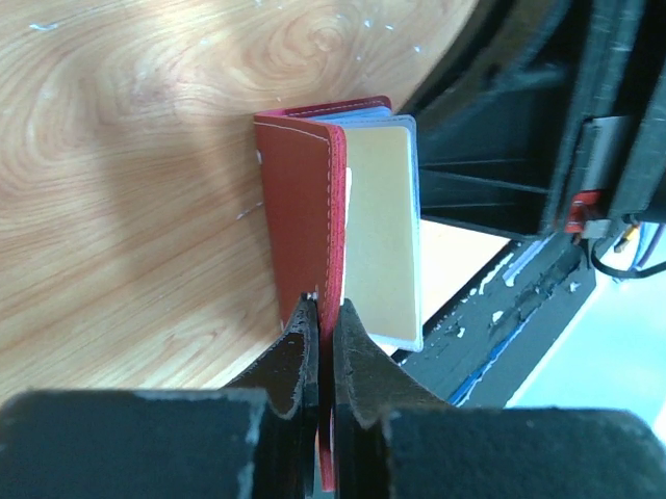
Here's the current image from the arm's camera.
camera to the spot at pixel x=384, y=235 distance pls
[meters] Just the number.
0.152
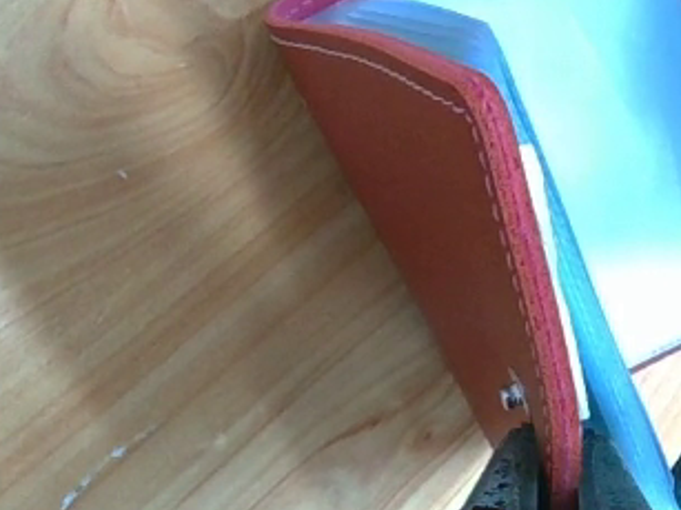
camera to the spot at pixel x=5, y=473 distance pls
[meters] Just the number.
0.149
